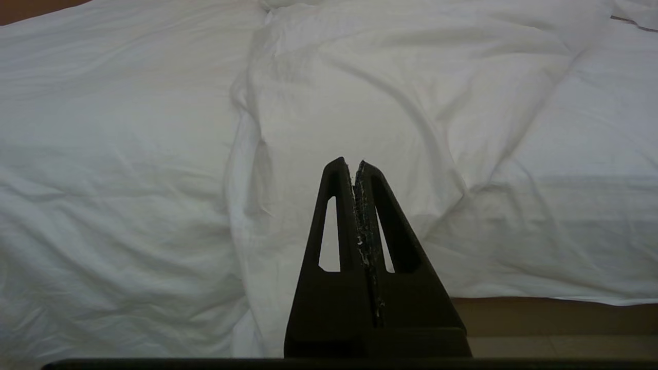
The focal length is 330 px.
Which is the more faraway one, point (221,73) or the duvet at pixel (359,87)?
point (221,73)
Which one's further back, point (195,199) or point (531,26)?
point (531,26)
What's the z-distance of point (195,317) from the camera?
17.6 in
How far away from the viewer does point (450,243) sit?
18.1 in
Estimate the distance from the camera to point (254,148).
15.8 in
Find the distance between the duvet at pixel (359,87) and point (450,243).
9.7 in
